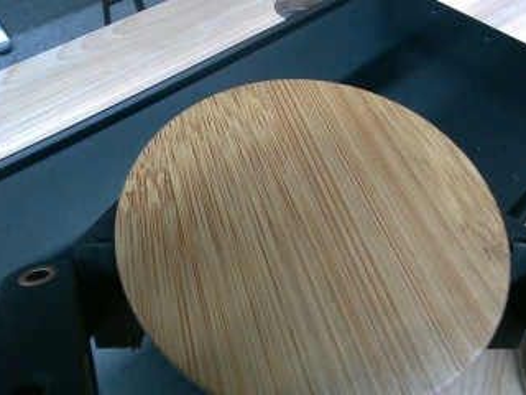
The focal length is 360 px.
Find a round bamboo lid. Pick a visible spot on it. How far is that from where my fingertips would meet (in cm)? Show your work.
Where the fingertips would meet: at (295, 204), depth ≈ 11.2 cm
Round bamboo lid: at (313, 250), depth ≈ 6.7 cm
Ahead = object depth - fingertip depth = 6.7 - 11.2 = -4.5 cm
Right of the fingertips ≈ 0.0 cm
Down from the fingertips ≈ 0.8 cm
Straight-line distance = sqrt(ahead^2 + right^2 + down^2) = sqrt((-4.5)^2 + 0.0^2 + 0.8^2) = 4.6 cm
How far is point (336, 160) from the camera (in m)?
0.08
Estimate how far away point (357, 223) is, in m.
0.07
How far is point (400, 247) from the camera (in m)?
0.07
